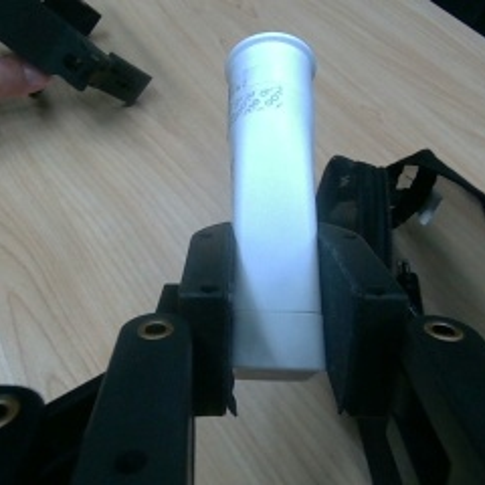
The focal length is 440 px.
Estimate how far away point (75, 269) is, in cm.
23.4
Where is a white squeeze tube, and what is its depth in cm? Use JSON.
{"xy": [269, 67], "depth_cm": 13.1}
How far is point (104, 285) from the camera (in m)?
0.231
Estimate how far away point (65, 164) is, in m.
0.274
